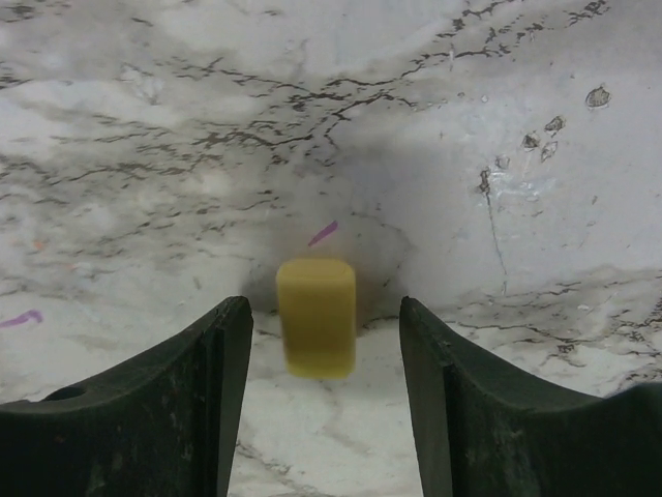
<question>Depth of point [408, 152] from the viewer?</question>
<answer>Roughly 12.6 cm.</answer>
<question>Depth of point [493, 153] from the viewer?</question>
<answer>Roughly 12.4 cm.</answer>
<question>Depth of point [557, 259] from the viewer?</question>
<answer>Roughly 13.9 cm.</answer>
<question>Depth of point [448, 435] from the viewer?</question>
<answer>Roughly 7.7 cm.</answer>
<question>Depth of point [167, 115] from the viewer?</question>
<answer>Roughly 12.5 cm.</answer>
